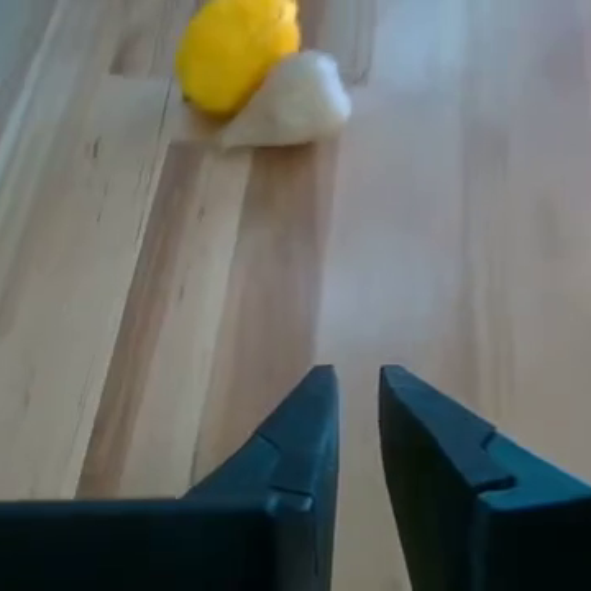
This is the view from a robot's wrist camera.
the yellow lemon seen at (243, 32) left or right of hand ... Left
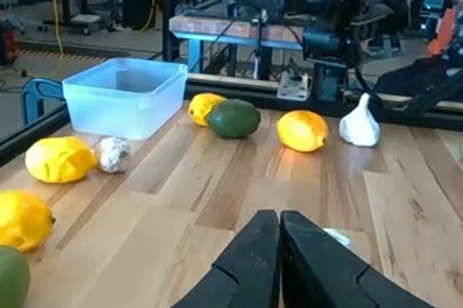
the yellow lemon seen at (10, 220) left or right of hand ... Left
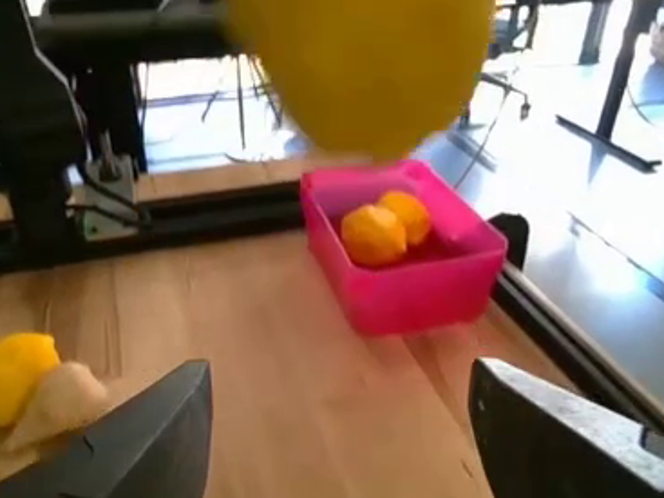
the yellow lemon seen at (18, 357) left or right of hand ... Left
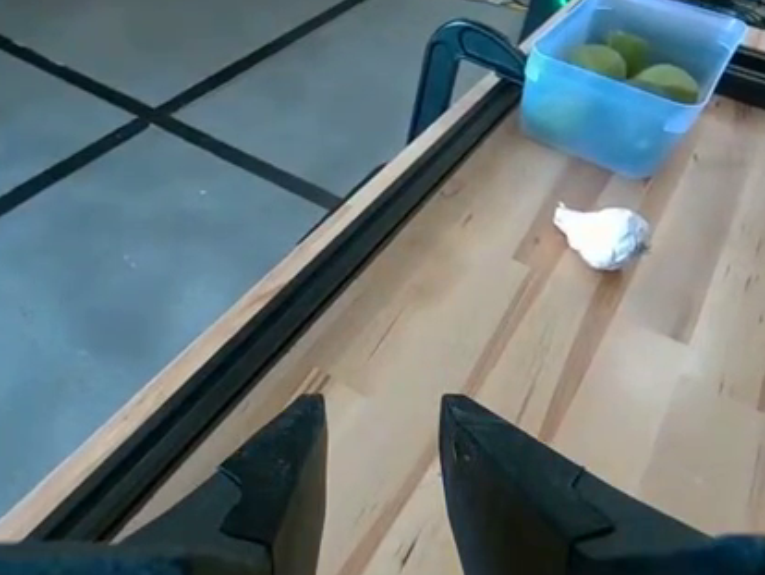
the garlic bulb seen at (608, 233) left or right of hand ... Right
